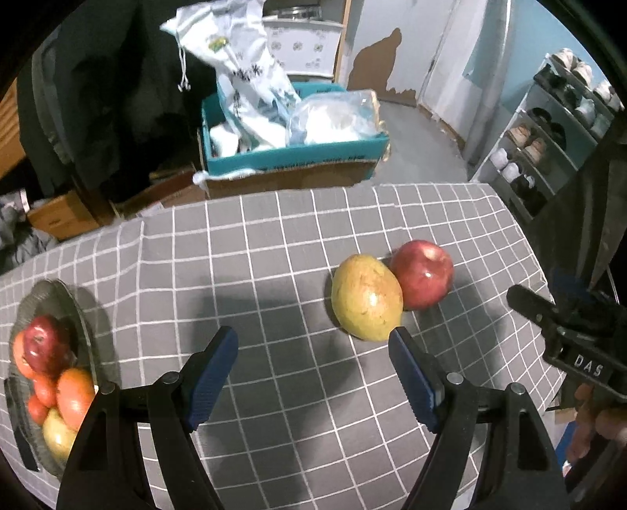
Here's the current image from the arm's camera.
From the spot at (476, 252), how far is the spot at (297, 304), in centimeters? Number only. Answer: 27.9
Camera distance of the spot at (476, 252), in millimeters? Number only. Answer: 303
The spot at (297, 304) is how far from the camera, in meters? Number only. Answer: 0.237
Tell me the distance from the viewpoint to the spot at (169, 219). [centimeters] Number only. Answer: 23.5
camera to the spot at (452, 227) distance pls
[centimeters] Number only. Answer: 31.4
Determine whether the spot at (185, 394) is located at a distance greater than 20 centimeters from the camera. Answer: No.
